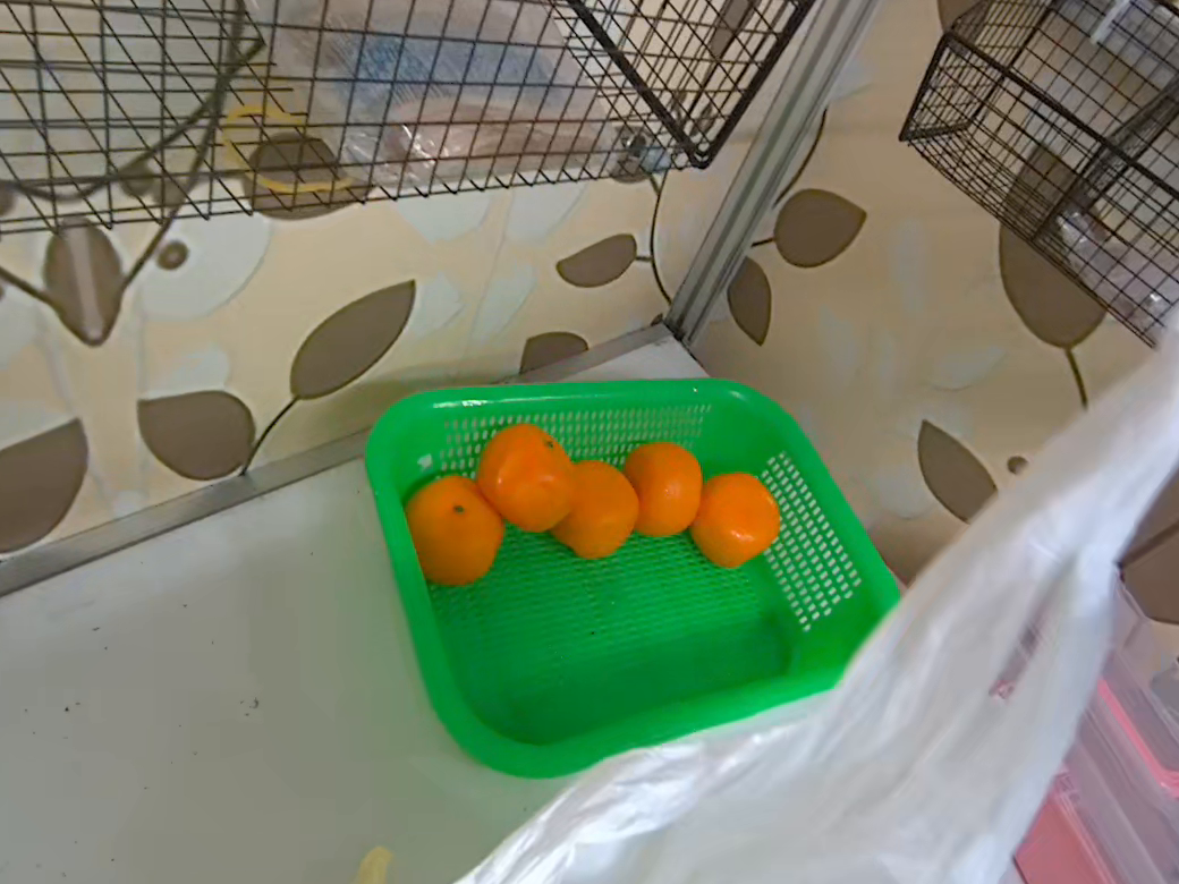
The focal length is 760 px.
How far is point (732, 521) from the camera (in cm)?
62.4
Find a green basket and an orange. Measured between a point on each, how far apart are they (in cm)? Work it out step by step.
Green basket: at (585, 660), depth ≈ 56.7 cm
Orange: at (661, 466), depth ≈ 61.3 cm
Gap across the image ≈ 15.2 cm
Depth gap = 61.3 - 56.7 = 4.6 cm
Total distance = √(gap across the image² + depth gap²) = √(15.2² + 4.6²) = 15.9 cm
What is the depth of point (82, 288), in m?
0.39
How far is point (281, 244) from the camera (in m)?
0.46
